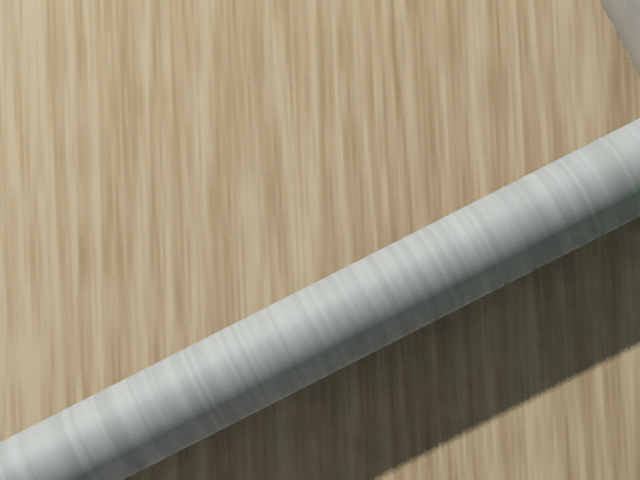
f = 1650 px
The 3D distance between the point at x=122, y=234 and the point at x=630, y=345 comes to 15.2 centimeters.
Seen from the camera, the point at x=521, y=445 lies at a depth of 47.7 centimeters.
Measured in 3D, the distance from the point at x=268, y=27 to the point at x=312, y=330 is 9.4 centimeters.
